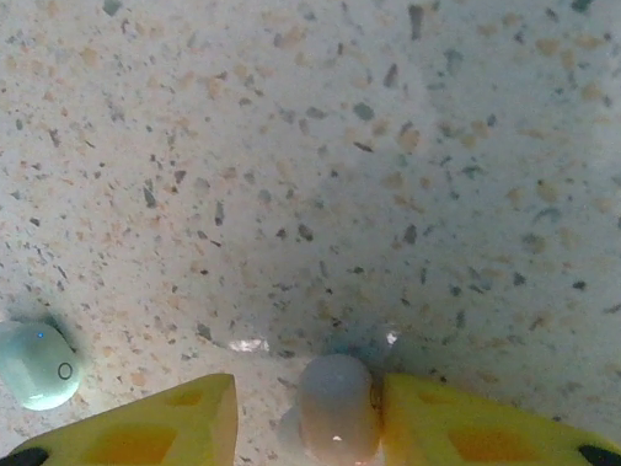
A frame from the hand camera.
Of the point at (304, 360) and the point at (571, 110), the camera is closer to the point at (571, 110).
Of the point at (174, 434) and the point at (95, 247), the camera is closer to the point at (174, 434).
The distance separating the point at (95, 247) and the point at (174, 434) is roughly 5.5 cm.
